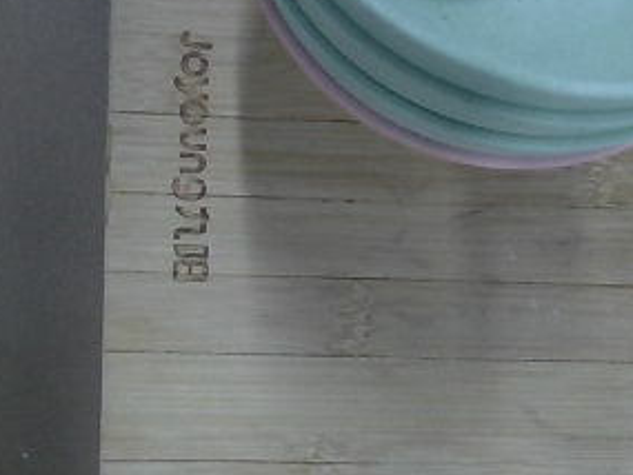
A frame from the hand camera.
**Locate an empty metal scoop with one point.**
I'd need a view that shows the empty metal scoop, and this one doesn't.

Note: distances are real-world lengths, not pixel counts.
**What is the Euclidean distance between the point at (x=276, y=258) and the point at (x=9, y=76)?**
0.096 m.

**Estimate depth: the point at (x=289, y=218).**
0.292 m.

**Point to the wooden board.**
(x=483, y=433)

